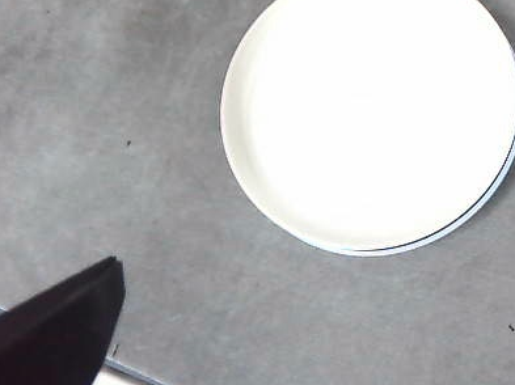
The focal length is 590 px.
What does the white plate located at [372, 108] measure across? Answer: Something like 201 mm.
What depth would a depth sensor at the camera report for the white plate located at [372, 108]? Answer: Maybe 426 mm.
